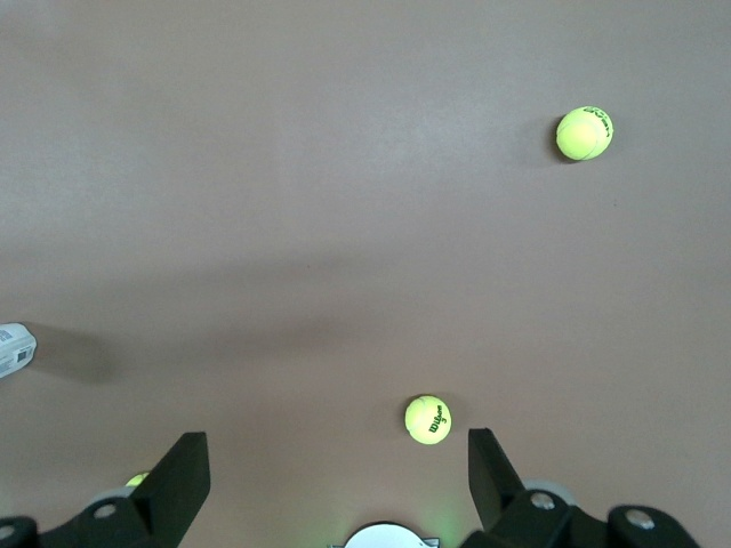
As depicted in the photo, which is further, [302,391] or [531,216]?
[302,391]

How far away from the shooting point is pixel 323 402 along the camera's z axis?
0.69 m

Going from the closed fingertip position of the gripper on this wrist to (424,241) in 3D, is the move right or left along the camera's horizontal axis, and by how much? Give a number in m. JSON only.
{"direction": "right", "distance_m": 0.091}

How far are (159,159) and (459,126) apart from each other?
1.380 feet

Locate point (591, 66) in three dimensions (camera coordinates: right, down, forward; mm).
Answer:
(296, -279, 583)

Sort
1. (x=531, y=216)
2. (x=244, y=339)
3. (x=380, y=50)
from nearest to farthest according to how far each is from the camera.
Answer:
(x=380, y=50), (x=531, y=216), (x=244, y=339)

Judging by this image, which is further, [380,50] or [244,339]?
[244,339]

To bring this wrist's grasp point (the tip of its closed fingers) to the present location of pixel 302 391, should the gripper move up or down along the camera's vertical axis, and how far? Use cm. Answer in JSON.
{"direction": "down", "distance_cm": 11.9}

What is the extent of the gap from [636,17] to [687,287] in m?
0.38

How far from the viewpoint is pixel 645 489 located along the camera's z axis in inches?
27.91

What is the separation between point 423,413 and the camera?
2.075 ft

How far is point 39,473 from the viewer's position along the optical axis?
72.1 cm

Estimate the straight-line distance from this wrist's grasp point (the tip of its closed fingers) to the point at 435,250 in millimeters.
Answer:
495

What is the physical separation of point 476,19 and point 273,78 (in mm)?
279

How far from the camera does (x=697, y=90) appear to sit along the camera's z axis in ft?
1.93

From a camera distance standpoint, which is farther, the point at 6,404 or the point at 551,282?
the point at 6,404

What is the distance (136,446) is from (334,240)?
1.537ft

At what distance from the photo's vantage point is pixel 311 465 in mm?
711

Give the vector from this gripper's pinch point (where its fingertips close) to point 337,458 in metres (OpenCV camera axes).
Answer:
(-0.039, 0.234, 0.544)

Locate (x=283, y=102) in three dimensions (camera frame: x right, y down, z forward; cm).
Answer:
(-11.5, -23.6, 59.9)

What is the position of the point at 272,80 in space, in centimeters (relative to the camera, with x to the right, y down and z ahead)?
(-12.9, -26.4, 59.4)

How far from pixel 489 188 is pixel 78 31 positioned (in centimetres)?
59.5

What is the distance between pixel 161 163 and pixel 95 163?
9.6cm

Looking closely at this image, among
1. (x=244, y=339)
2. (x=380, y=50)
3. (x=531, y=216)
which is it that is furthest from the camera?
(x=244, y=339)

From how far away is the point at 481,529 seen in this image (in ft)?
2.33

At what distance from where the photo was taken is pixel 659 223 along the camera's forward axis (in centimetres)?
62.3

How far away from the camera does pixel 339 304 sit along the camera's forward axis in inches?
25.82
